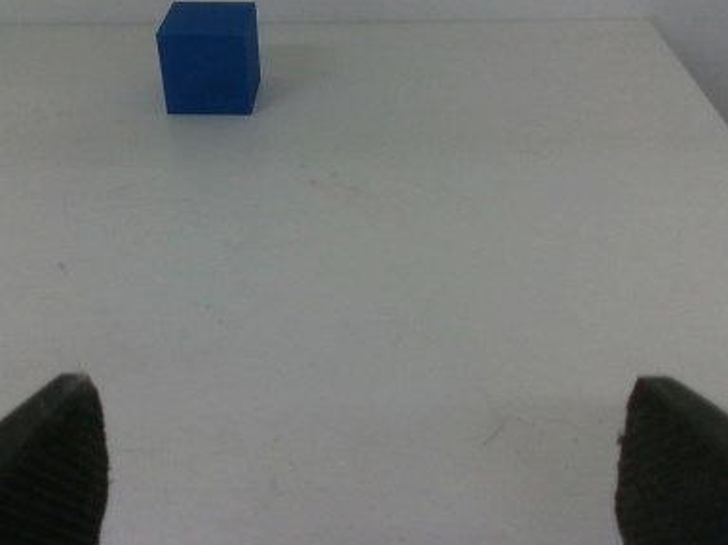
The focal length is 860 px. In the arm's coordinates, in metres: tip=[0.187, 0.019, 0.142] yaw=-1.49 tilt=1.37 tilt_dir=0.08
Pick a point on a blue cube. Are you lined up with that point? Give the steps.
Blue cube: at (210, 57)
Spot straight below the gripper: below the image
Error right in the image ≈ -0.072 m
Error up in the image ≈ 0.382 m
Image right, in the arm's axes = (cos(yaw), sin(yaw)) = (cos(-1.49), sin(-1.49)) = (0.081, -0.997)
Image up, in the arm's axes = (-sin(yaw), cos(yaw)) = (0.997, 0.081)
Move = error right · image right + error up · image up = -0.072 · (0.081, -0.997) + 0.382 · (0.997, 0.081) = (0.375, 0.103) m
Goal = tip + move = (0.187, 0.019) + (0.375, 0.103) = (0.562, 0.122) m
Length of the move = √(0.375² + 0.103²) = 0.389 m
Lined up (within 0.02 m)? 0.389 ≥ 0.02, so no
